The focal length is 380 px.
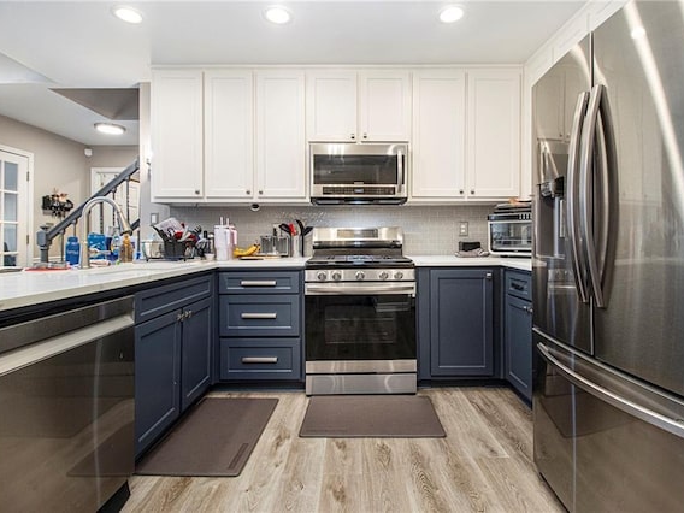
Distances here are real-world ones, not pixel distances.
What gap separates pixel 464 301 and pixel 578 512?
143 cm

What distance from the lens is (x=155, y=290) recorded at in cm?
176

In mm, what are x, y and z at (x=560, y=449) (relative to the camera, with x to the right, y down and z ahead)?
(794, 701, 1340)

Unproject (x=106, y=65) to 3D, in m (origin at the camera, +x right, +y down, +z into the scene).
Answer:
(-1.83, -1.49, 2.99)

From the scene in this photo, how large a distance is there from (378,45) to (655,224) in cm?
226

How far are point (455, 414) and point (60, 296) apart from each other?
2.03 m

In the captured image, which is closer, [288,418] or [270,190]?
[288,418]

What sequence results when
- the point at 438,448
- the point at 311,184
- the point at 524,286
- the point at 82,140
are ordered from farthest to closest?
the point at 82,140, the point at 311,184, the point at 524,286, the point at 438,448

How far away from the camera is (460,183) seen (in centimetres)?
294

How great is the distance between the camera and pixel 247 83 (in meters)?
2.93

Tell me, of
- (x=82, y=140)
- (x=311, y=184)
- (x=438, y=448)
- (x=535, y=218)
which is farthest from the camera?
(x=82, y=140)

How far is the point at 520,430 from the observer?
2.02m

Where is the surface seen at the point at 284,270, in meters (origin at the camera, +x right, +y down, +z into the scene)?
(-0.39, 0.10, 2.59)

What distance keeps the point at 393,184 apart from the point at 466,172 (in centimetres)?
61

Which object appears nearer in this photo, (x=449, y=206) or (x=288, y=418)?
(x=288, y=418)

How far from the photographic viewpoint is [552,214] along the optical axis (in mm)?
1387

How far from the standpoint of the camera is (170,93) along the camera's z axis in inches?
117

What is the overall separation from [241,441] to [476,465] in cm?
116

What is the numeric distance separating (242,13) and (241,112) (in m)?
0.76

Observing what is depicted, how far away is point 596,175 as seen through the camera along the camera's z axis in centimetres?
108

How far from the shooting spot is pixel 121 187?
5.84m

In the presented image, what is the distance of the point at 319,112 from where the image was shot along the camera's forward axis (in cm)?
291

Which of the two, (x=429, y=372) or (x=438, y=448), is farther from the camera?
(x=429, y=372)
